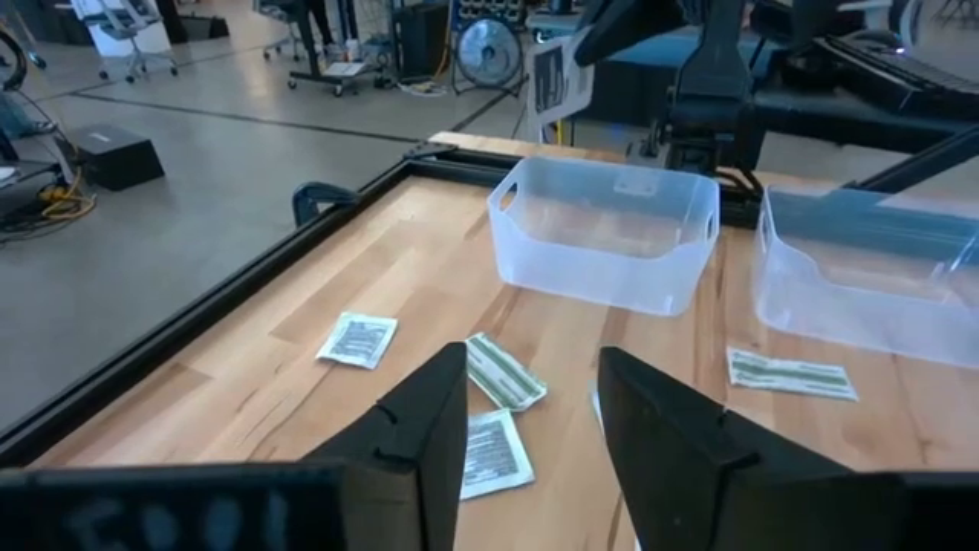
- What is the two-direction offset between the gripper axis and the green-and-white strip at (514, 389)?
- It's 0.5 centimeters right and 14.6 centimeters down in the gripper's frame.
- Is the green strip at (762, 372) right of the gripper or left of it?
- Right, judging by the image.
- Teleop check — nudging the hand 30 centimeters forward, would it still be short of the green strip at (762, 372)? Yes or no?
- No.
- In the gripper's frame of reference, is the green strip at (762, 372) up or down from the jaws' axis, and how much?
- The up/down move of the end effector in its own frame that lines it up with the green strip at (762, 372) is 14.0 centimeters down.
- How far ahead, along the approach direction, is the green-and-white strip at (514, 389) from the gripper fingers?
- 22.0 centimeters forward.
